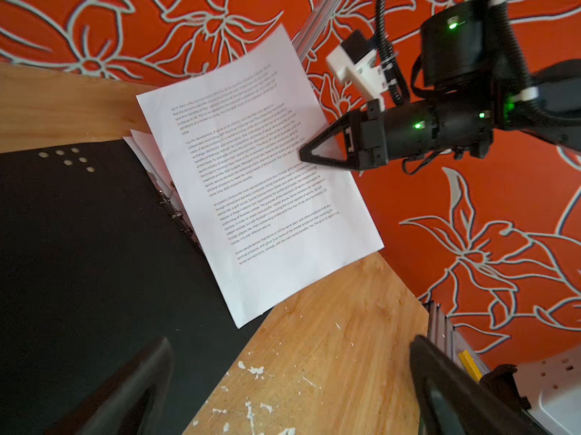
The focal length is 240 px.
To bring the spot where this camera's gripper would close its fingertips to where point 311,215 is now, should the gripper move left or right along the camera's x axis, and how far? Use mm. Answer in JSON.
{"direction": "right", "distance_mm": 30}

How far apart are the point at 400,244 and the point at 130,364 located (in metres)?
0.706

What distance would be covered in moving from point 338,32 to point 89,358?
76.1 cm

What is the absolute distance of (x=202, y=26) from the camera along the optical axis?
459mm

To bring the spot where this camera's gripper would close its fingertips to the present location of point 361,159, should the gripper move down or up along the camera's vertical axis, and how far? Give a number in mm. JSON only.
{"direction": "up", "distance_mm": 106}

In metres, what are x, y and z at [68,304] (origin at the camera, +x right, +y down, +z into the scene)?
(-0.192, 0.070, 0.212)

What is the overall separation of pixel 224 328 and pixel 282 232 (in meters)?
0.126

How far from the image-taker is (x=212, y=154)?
0.321m

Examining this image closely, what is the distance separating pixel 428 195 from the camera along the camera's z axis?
2.021ft

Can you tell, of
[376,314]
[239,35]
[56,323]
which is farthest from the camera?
[239,35]

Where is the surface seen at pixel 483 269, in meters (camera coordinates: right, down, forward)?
(0.467, 0.116, 0.597)

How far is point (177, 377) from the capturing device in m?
0.231

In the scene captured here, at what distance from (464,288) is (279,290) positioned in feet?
1.837

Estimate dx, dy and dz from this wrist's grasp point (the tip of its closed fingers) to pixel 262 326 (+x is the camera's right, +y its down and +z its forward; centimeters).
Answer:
(-3.4, 8.2, 22.1)

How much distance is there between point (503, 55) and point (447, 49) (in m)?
0.048

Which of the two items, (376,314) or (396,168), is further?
(396,168)

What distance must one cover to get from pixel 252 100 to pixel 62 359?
314 millimetres

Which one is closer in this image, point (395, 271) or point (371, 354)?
point (371, 354)

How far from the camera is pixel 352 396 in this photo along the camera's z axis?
34.1 cm

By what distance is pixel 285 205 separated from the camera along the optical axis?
0.323 m

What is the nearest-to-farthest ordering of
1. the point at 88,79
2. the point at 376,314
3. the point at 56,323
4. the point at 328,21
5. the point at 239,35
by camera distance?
the point at 56,323 < the point at 88,79 < the point at 376,314 < the point at 239,35 < the point at 328,21

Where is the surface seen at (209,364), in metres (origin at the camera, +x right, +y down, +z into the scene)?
(-0.083, 0.140, 0.254)

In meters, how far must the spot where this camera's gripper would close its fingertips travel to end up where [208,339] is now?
0.205

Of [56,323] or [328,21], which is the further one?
[328,21]

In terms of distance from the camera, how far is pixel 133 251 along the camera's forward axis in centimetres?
26.8

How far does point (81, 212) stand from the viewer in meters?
0.258

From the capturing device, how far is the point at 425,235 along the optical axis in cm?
64.5
